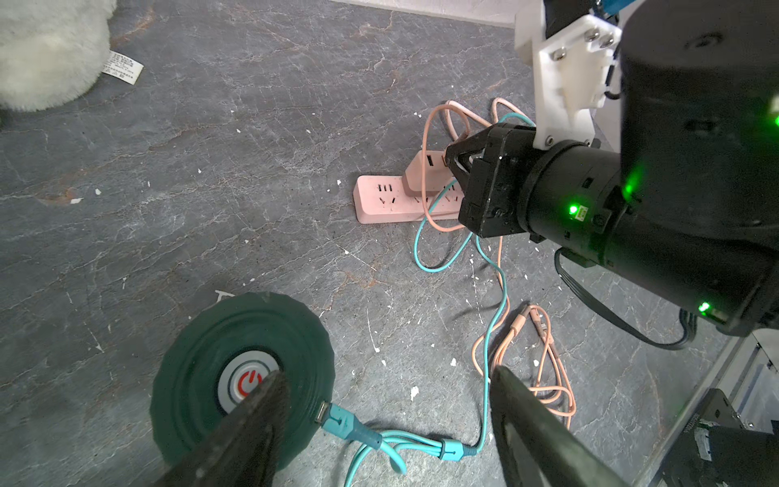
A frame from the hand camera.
L/R offset to the dark green grinder located at (240, 380) from the tips? Roughly 0.067m to the left for the dark green grinder located at (240, 380).
how far ahead along the gripper direction is the dark green grinder located at (240, 380) That'd be 0.019m.
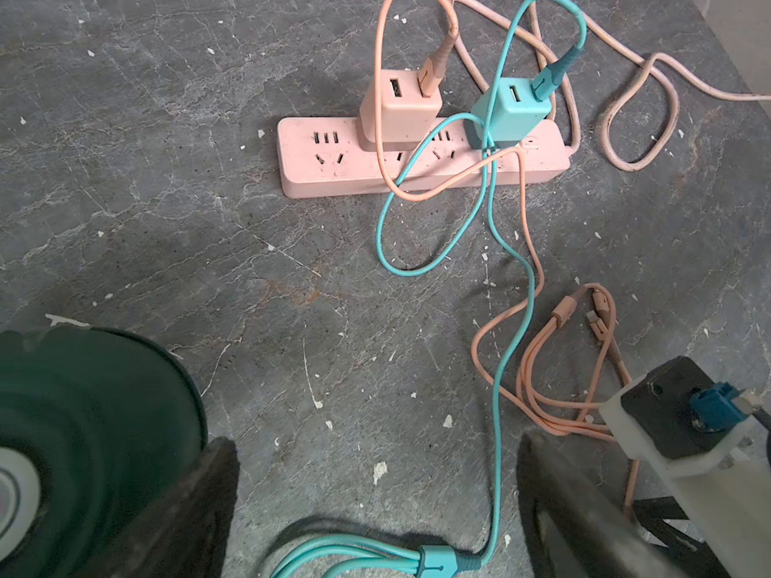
L/R offset to the dark green meat grinder located at (9, 450) from the tips? Roughly 0.092m to the left for the dark green meat grinder located at (9, 450).
how far ahead along the gripper direction is the pink charger located at (399, 108) That'd be 0.165m.
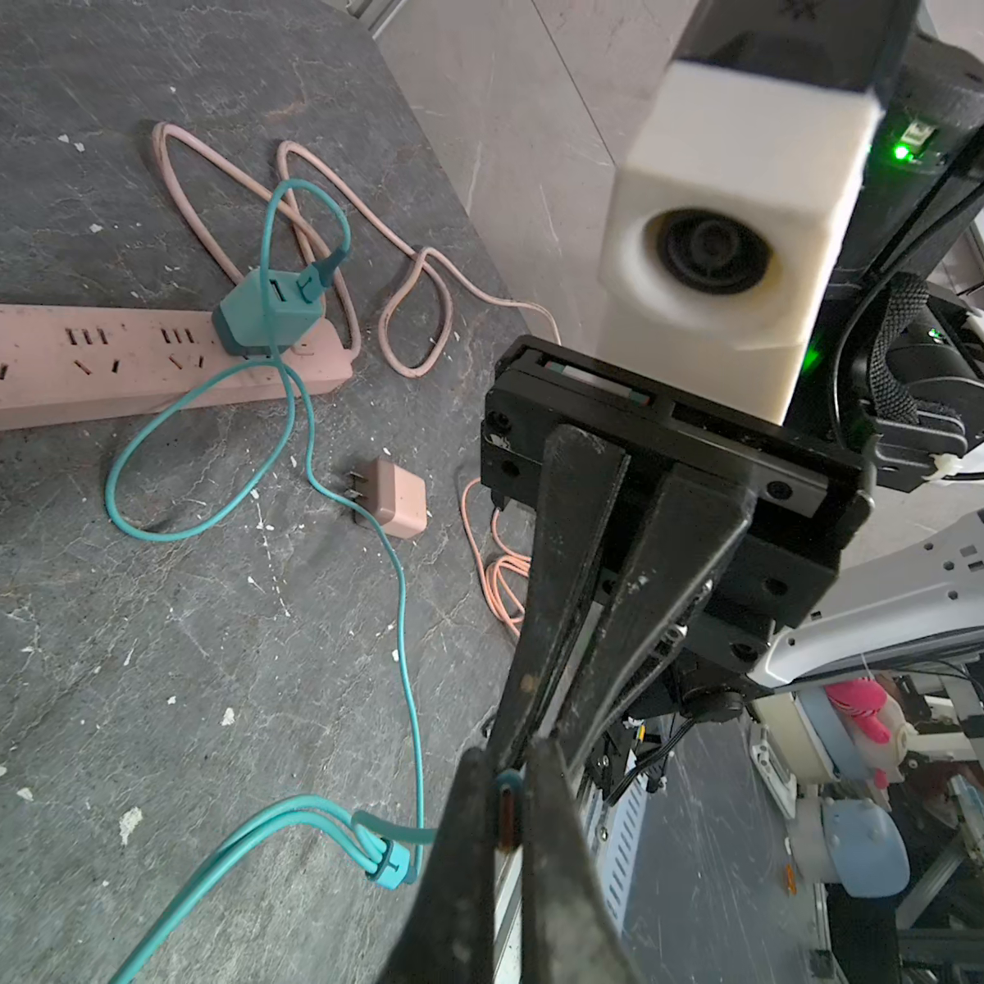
L/R offset to the pink power strip located at (64, 374) from the tips? Roughly 0.192m to the left for the pink power strip located at (64, 374).
how far ahead along the gripper direction is the pink power strip located at (64, 374) That'd be 0.167m.
